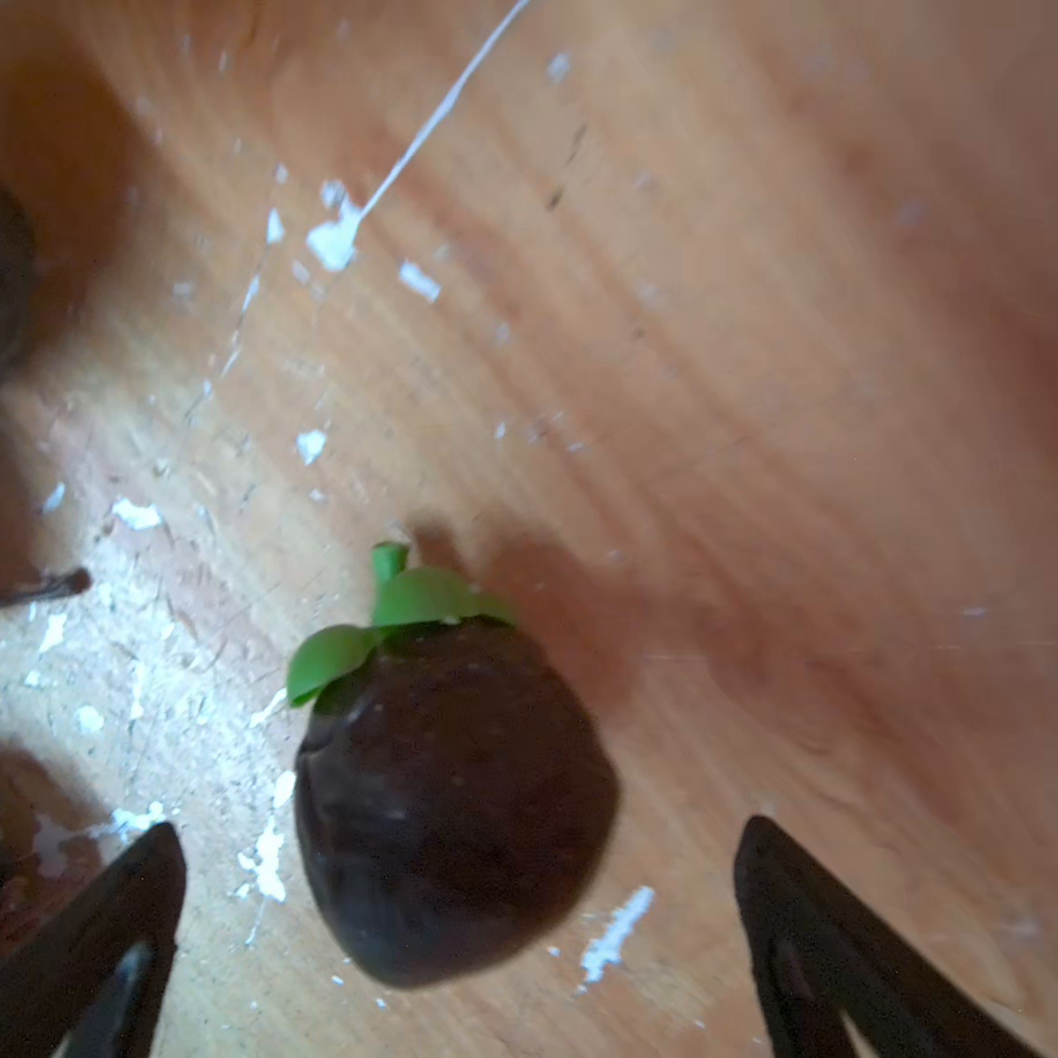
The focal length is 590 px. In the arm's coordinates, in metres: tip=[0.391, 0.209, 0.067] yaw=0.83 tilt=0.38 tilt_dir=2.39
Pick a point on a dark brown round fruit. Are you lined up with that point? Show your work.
Dark brown round fruit: at (453, 881)
Spot straight below the gripper: (465, 854)
Error right in the image ≈ -0.002 m
Error up in the image ≈ 0.001 m
Image right, in the arm's axes = (cos(yaw), sin(yaw)) = (cos(0.83), sin(0.83)) = (0.675, 0.738)
Image up, in the arm's axes = (-sin(yaw), cos(yaw)) = (-0.738, 0.675)
Move = error right · image right + error up · image up = -0.002 · (0.675, 0.738) + 0.001 · (-0.738, 0.675) = (-0.002, -0.001) m
Target = tip + move = (0.391, 0.209) + (-0.002, -0.001) = (0.389, 0.208) m
Length of the move = √((-0.002)² + (-0.001)²) = 0.002 m
Lined up (within 0.02 m)? 0.002 < 0.02, so yes
